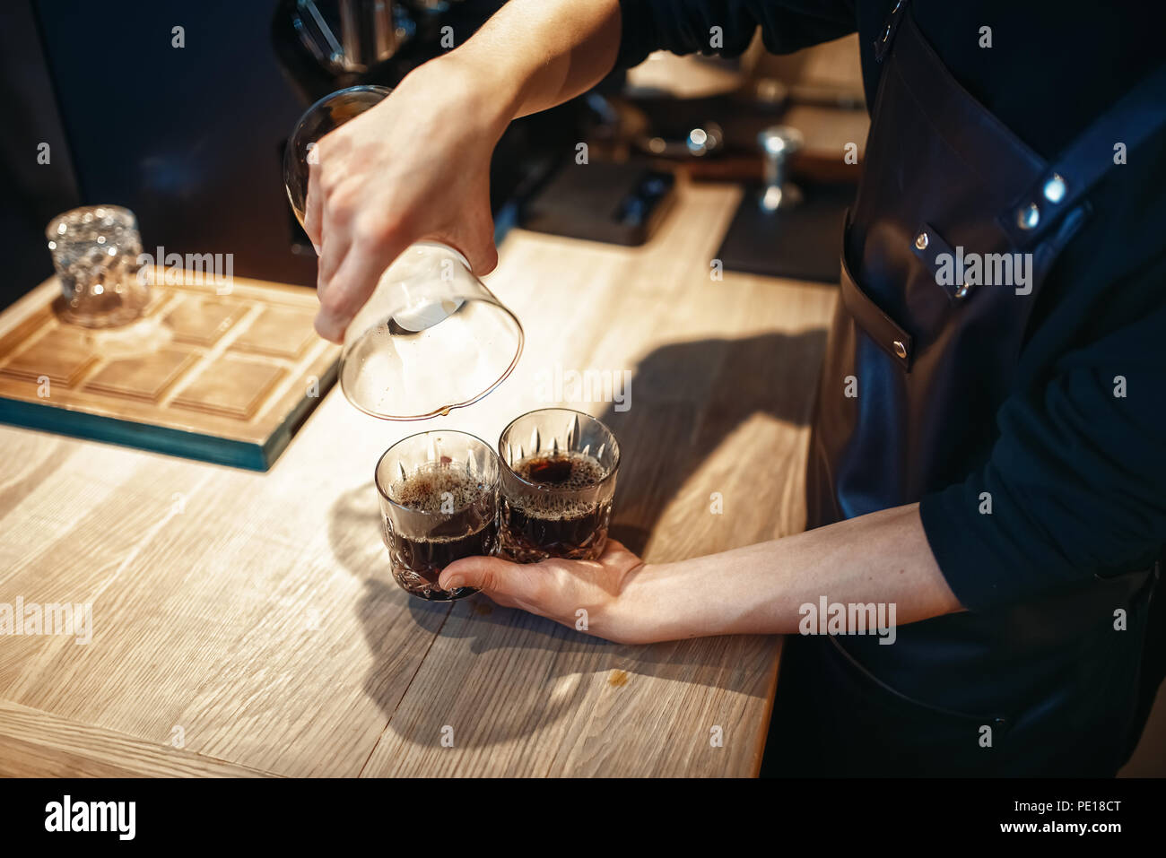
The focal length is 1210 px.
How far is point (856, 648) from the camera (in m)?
0.795
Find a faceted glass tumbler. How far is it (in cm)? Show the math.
Pixel: (438, 507)
Edges: (426, 598), (447, 430)
Apparent size = sqrt((447 - 426)^2 + (598 - 430)^2) = 169 px
Actual size ≈ 10.4 cm
Depth = focal length * actual size / apparent size = 1210 * 10.4 / 169 = 74.5 cm
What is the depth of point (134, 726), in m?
0.678
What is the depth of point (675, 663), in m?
0.724
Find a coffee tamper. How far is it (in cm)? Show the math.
Pixel: (778, 167)
Edges: (777, 210), (779, 125)
Apparent size = sqrt((779 - 777)^2 + (210 - 125)^2) = 85 px
Actual size ≈ 8.6 cm
Depth = focal length * actual size / apparent size = 1210 * 8.6 / 85 = 122.4 cm
